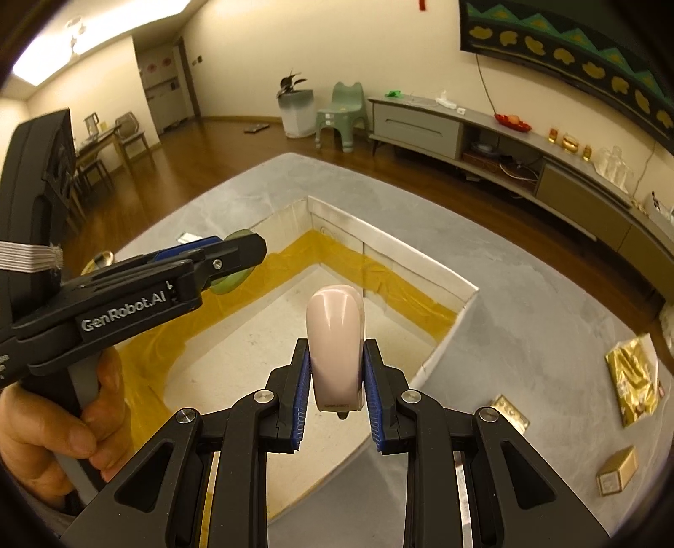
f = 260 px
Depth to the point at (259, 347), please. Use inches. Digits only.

12.2

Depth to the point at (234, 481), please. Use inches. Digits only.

1.7

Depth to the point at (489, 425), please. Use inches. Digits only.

2.3

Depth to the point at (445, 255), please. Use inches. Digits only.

15.3

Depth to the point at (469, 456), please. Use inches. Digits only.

2.3

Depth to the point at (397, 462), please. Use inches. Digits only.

8.2

